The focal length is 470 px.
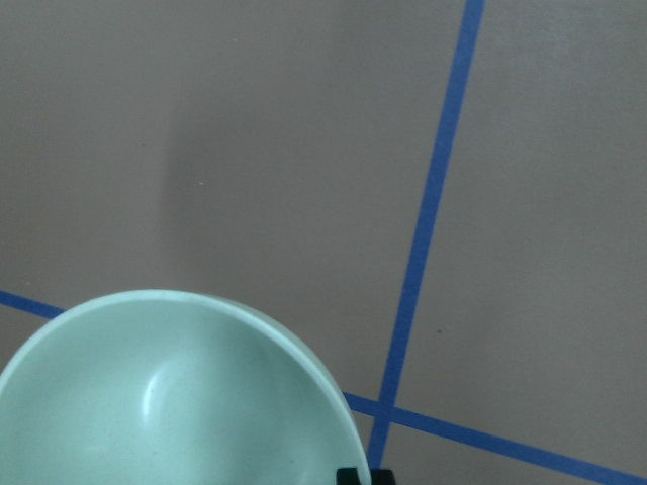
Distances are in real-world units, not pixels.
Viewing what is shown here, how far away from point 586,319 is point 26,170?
0.371 meters

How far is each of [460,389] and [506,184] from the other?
0.121 meters

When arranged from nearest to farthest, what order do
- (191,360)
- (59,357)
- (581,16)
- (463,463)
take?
(59,357), (191,360), (581,16), (463,463)

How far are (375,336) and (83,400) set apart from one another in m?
0.161

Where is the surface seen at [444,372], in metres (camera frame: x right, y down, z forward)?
(0.071, 0.077, 0.274)

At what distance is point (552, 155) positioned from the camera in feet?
0.830

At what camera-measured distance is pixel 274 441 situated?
190 mm

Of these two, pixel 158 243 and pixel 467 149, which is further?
pixel 158 243

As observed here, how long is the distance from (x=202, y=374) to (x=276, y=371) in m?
0.031

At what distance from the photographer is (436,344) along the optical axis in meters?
0.274

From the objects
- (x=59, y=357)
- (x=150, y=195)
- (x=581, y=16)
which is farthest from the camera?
(x=150, y=195)

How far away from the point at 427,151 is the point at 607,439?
7.46 inches

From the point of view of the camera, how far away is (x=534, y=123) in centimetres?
25.4

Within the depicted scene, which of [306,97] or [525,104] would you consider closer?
[525,104]

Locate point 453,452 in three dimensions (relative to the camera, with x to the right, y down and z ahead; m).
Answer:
(0.077, 0.126, 0.277)

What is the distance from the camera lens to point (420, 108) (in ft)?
0.871

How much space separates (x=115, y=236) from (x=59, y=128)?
8.4 centimetres

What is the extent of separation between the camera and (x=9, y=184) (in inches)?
12.99

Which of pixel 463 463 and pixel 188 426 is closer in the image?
pixel 188 426

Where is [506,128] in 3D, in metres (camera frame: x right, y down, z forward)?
(0.101, -0.062, 0.257)

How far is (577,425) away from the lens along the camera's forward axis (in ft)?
0.856

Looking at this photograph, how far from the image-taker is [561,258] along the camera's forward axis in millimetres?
256

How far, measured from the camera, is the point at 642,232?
0.247 meters
